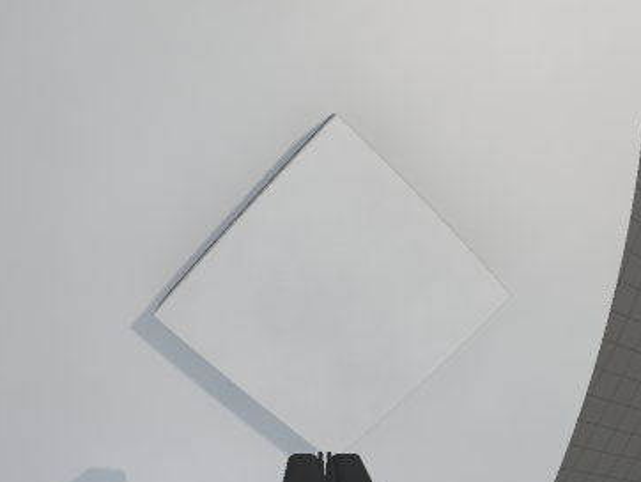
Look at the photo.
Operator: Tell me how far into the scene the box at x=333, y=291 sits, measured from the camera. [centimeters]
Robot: 21.5 centimeters
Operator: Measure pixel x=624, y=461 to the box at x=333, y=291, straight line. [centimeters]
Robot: 23.3 centimeters
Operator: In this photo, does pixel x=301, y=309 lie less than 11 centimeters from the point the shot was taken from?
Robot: Nope
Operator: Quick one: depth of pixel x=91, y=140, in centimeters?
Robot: 22.1 centimeters
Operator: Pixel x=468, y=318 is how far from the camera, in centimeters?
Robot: 22.1 centimeters
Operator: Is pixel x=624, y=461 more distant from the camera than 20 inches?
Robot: Nope
